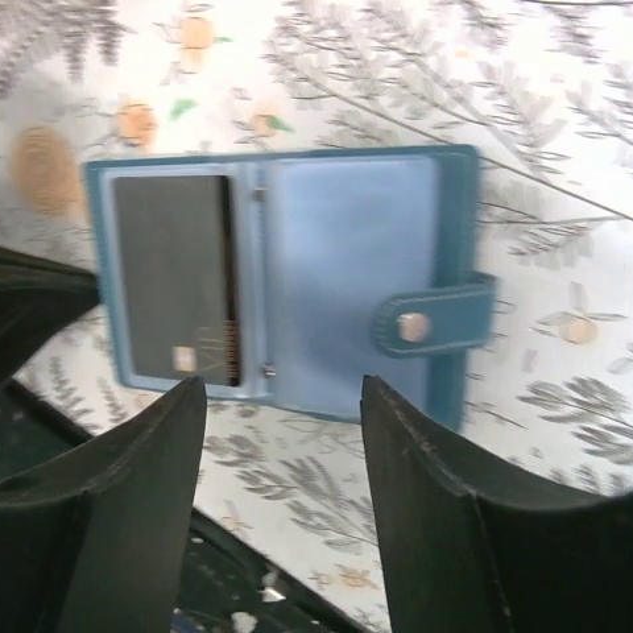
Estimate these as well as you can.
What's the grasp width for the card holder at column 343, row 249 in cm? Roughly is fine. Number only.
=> 10
